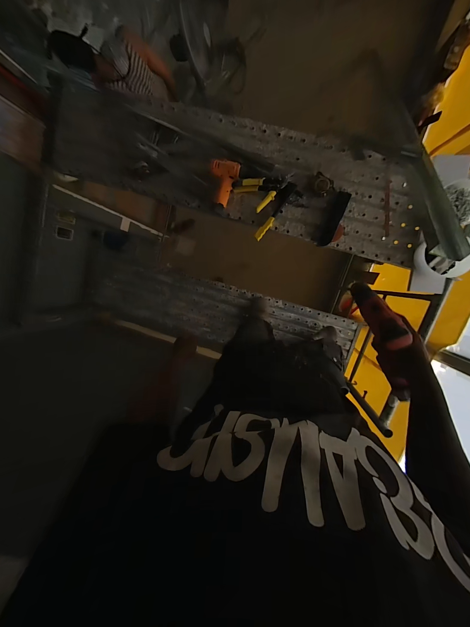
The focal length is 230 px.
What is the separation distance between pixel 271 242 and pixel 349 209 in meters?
1.485

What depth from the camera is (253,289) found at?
2.647 meters

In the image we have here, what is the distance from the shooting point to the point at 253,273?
2.577m

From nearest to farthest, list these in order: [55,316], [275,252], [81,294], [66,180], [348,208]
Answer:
1. [348,208]
2. [66,180]
3. [55,316]
4. [81,294]
5. [275,252]

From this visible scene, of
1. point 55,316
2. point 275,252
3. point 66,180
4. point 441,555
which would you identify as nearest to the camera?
point 441,555

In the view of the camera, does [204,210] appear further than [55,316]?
No

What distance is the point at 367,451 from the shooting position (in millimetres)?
269

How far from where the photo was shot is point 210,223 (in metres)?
2.374

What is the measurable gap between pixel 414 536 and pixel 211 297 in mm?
1334

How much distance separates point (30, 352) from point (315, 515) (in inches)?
65.87

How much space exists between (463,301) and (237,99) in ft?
8.172

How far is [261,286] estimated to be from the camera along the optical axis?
2.602m

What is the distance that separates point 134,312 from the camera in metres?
1.570

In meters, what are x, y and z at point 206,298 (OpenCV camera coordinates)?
(-0.181, -0.094, 1.465)

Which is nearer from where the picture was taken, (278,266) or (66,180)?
(66,180)

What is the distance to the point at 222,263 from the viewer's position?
2666mm

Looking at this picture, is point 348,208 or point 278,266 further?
point 278,266

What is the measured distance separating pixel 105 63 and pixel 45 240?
3.220ft

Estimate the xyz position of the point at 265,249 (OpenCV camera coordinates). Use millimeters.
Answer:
(328, -683, 2418)

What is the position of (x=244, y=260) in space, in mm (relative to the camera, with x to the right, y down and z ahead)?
(103, -594, 2567)

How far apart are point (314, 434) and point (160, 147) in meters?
1.161

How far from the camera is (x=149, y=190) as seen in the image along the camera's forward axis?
98.5 centimetres

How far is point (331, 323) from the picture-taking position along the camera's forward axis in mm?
1379
